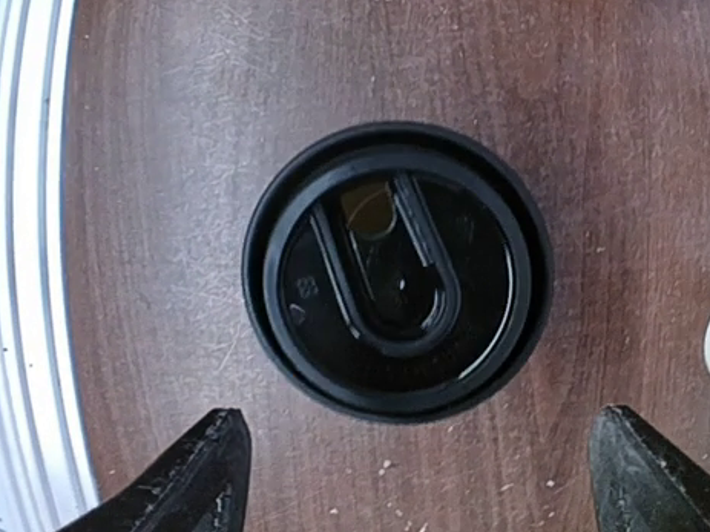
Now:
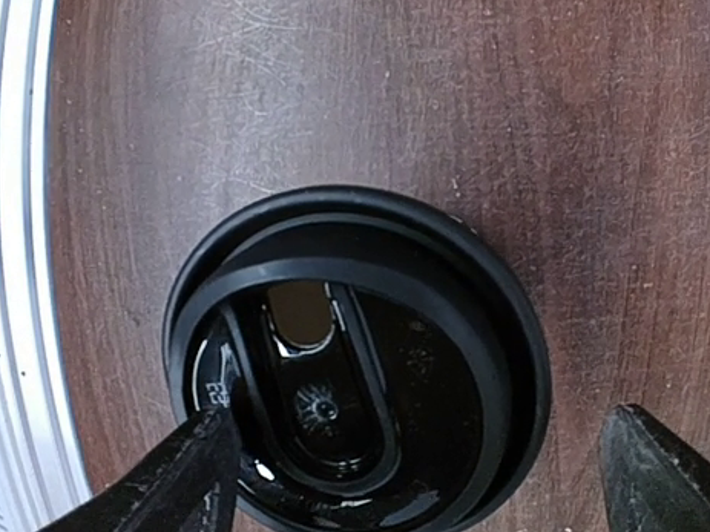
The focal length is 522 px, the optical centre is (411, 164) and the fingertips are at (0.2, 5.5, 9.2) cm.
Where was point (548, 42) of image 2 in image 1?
[505, 49]
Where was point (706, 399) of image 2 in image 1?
[662, 352]
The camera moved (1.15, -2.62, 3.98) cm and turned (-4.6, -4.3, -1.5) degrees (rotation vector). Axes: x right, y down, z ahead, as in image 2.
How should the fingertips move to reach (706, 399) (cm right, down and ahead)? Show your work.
Same point in image 1: (662, 352)
Lens distortion: too large to triangulate
Estimated depth ≈ 20.3 cm
Right of the camera ≈ 14.0 cm
Down from the camera ≈ 11.2 cm
Offset = (right, down, depth) − fingertips = (14.0, 11.2, 20.3) − (0.2, 5.5, 9.2) = (13.8, 5.7, 11.1) cm
Between the fingers? no
